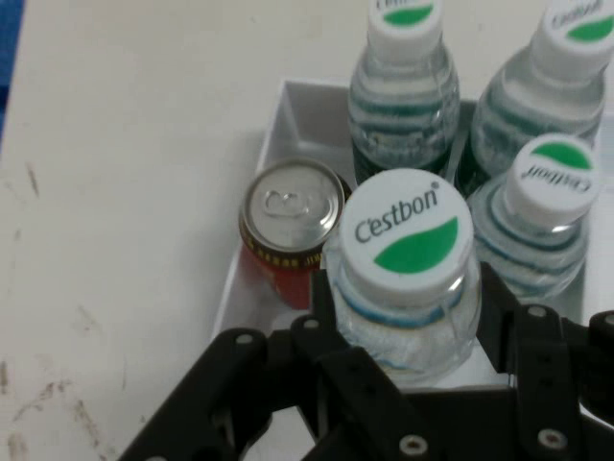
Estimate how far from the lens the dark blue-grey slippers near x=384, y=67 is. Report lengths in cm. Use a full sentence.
I can't find the dark blue-grey slippers in this picture.

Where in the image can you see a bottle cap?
x=410, y=231

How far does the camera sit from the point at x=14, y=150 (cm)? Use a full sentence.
From the lens, the point at x=14, y=150 is about 47.7 centimetres away.

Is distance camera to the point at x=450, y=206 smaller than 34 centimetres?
Yes.

